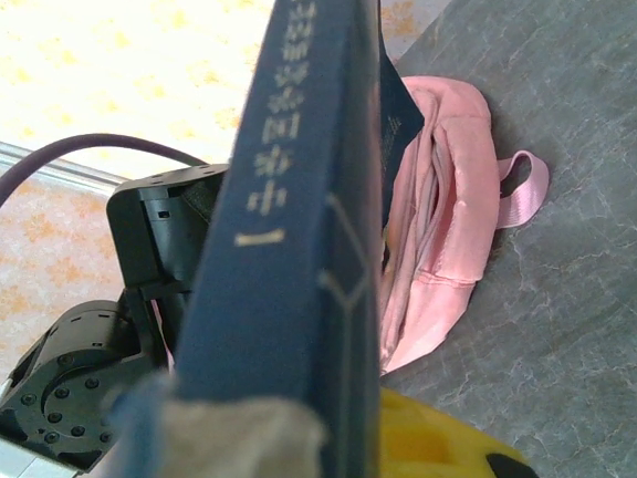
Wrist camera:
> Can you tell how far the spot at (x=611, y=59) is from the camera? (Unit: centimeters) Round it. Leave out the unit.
29
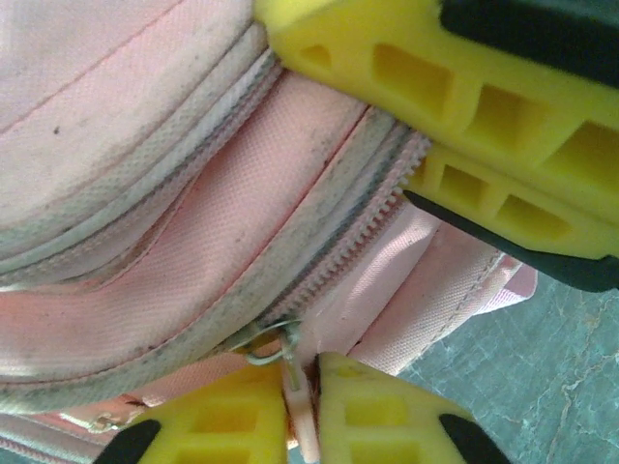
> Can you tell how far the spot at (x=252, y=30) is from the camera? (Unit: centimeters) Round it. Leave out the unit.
6
